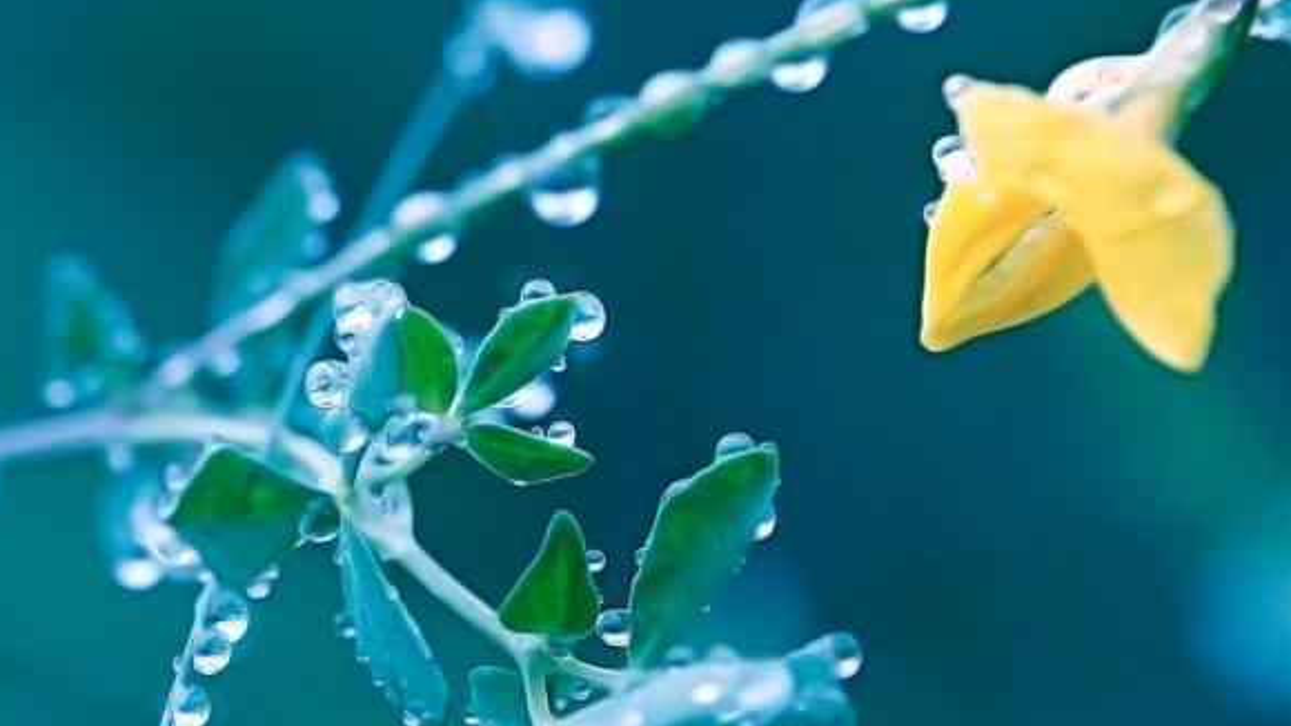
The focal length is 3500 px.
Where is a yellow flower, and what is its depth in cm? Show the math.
Location: (1078, 217)
Edge pixels: (947, 192), (1229, 246)
Size in the image = √((1229 - 947)² + (246 - 192)²) = 287 px
True size ≈ 1.1 cm
Depth = focal length · true size / size in the image = 3500 · 1.1 / 287 = 13.4 cm
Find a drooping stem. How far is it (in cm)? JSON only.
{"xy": [464, 210], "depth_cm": 16.7}
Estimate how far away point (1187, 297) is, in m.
0.134
